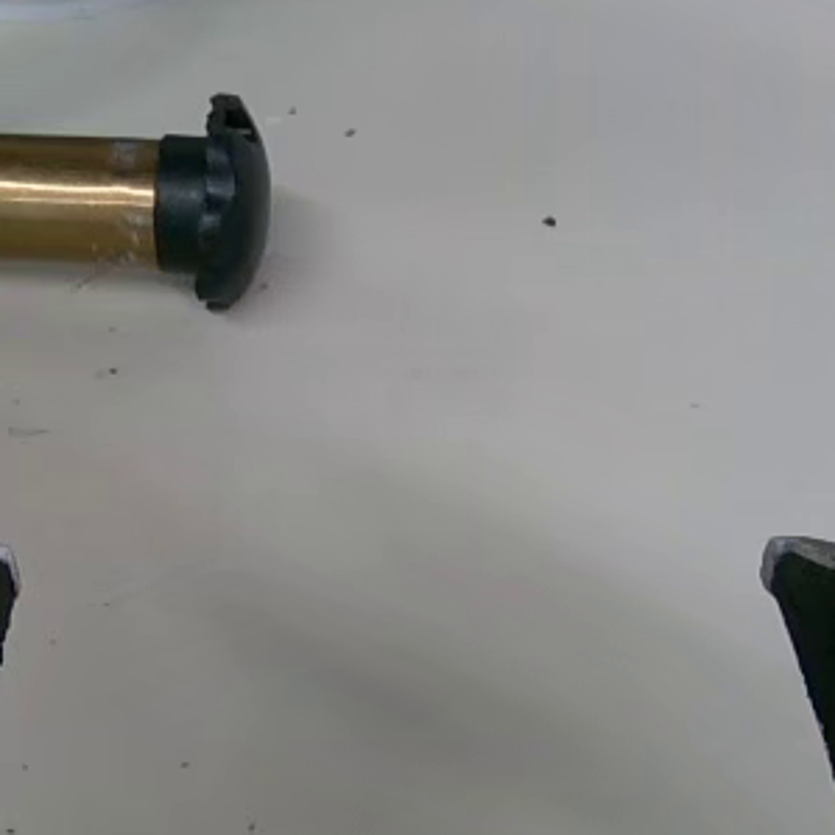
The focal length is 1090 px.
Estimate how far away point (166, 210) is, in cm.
23.0
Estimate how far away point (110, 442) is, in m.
0.224
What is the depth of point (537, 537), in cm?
20.9
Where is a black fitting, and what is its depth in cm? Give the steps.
Location: (210, 180)
Edge pixels: (213, 101), (213, 308)
Apparent span = 308 - 101 = 207 px
Actual span ≈ 4.3 cm
Distance = focal length · actual span / apparent span = 1090 · 4.3 / 207 = 22.6 cm
